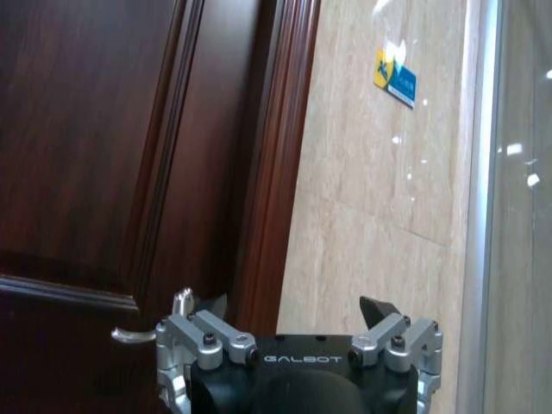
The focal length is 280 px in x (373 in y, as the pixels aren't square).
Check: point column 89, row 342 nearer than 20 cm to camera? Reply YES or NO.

NO

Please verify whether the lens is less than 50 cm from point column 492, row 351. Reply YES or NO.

NO

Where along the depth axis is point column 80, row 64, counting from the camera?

Looking through the camera, point column 80, row 64 is about 44 cm away.

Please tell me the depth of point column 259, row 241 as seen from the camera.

The distance between the lens and point column 259, row 241 is 43 cm.

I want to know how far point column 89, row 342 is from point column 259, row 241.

A straight line from point column 89, row 342 to point column 259, row 241 would be 28 cm long.

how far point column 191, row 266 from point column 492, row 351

distance from point column 191, row 266 to point column 492, row 351 is roughly 64 cm

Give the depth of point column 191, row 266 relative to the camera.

The camera is separated from point column 191, row 266 by 49 cm.

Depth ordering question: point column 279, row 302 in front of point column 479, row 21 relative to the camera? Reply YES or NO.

YES

